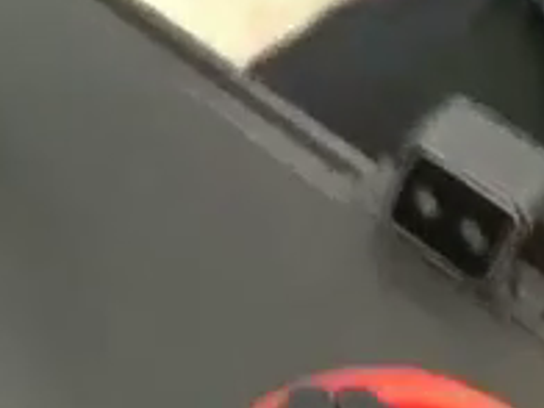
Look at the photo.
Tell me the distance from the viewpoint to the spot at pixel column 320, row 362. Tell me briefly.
Depth: 0.279 metres.
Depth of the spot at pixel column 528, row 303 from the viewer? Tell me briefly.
0.286 metres.
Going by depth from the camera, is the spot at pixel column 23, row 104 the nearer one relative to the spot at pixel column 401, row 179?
No.
